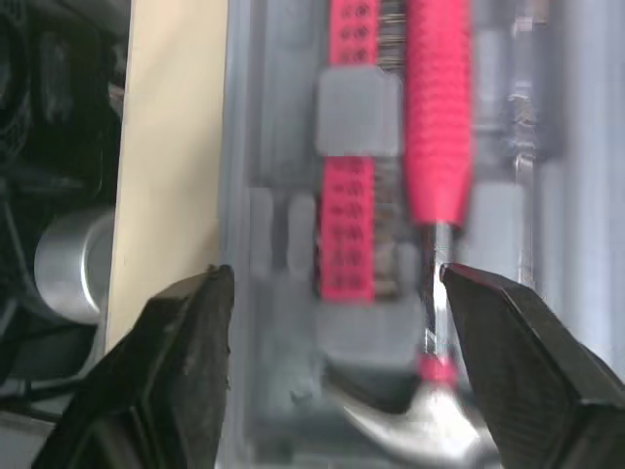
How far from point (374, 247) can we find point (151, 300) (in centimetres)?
7.5

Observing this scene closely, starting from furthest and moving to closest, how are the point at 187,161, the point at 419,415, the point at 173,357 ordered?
1. the point at 187,161
2. the point at 419,415
3. the point at 173,357

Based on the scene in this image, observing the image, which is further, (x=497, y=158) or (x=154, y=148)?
(x=154, y=148)

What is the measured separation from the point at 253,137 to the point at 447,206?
2.80 inches

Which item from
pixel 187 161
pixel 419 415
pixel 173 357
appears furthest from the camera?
pixel 187 161

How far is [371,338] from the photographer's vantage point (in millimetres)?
126

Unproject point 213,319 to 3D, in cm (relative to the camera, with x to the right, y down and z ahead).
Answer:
(-2.2, 1.8, 8.1)

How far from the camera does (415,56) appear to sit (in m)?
0.13

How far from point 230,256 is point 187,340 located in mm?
69

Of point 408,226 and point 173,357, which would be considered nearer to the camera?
point 173,357

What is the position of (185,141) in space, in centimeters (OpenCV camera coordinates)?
(-5.2, -3.7, 15.3)

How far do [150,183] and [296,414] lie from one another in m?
0.11

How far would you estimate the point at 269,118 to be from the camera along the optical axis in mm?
142

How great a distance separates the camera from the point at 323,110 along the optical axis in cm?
12.8

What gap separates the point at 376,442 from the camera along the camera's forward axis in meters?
0.13

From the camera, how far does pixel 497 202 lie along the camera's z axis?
124mm

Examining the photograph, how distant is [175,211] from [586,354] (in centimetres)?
13.8

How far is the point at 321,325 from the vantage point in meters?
0.13

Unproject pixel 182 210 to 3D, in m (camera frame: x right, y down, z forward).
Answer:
(-0.053, -0.009, 0.152)

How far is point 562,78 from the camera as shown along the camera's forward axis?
12.2 cm

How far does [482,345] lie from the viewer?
7.9 cm

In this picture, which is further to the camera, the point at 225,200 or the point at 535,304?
the point at 225,200

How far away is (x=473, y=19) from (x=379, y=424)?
0.14 metres
